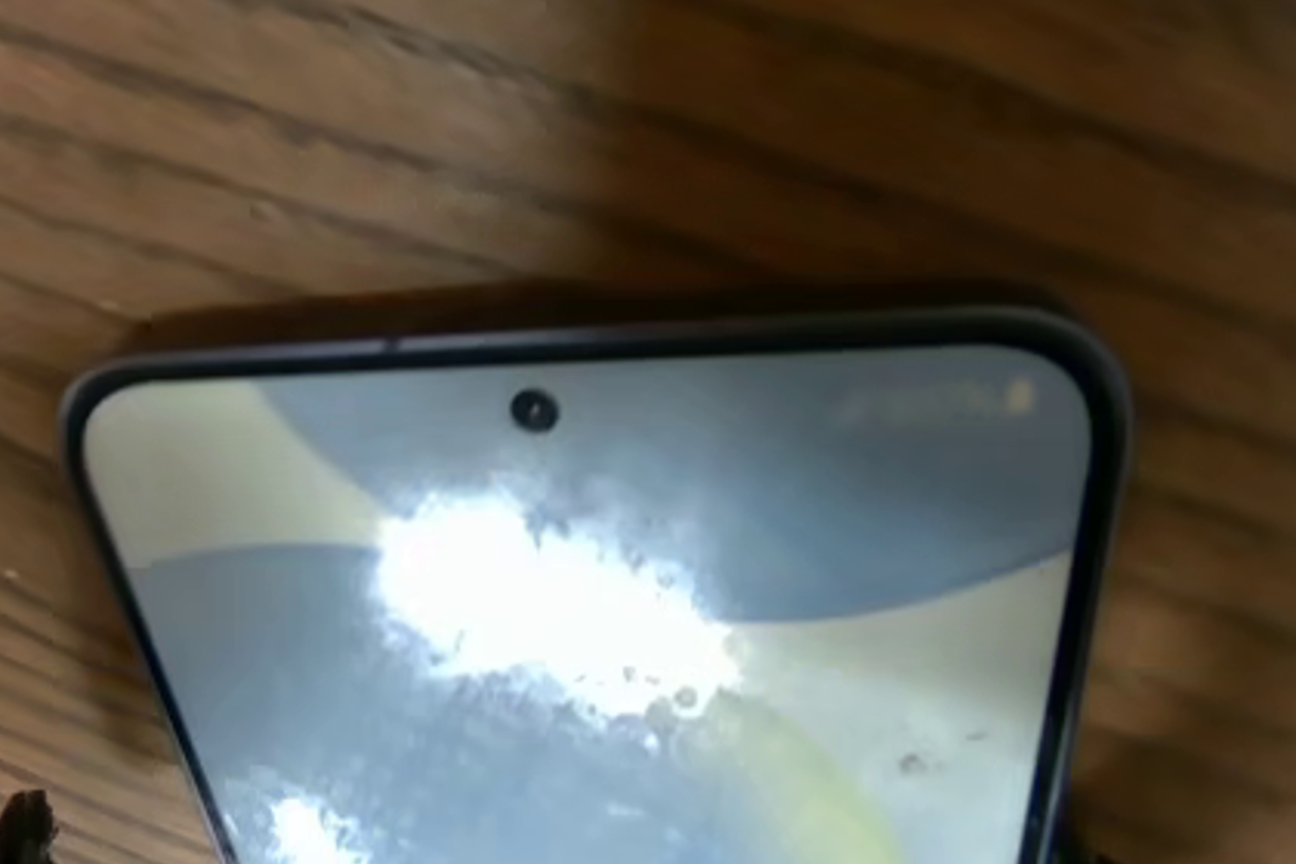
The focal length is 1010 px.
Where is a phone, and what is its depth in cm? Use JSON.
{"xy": [612, 603], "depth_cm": 8.0}
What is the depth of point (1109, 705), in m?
0.084
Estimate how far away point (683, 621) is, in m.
0.080
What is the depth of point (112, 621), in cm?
9.5
